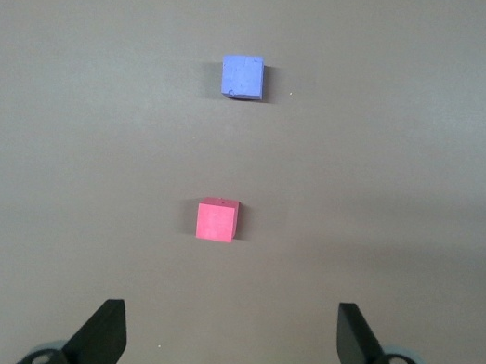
In the left-right direction, how far is the red-pink cube from the fingers, in cm? -> left: 5.1 cm
Along the direction of approach, how far does the red-pink cube lie ahead of the tips, in cm? -> 42.5 cm
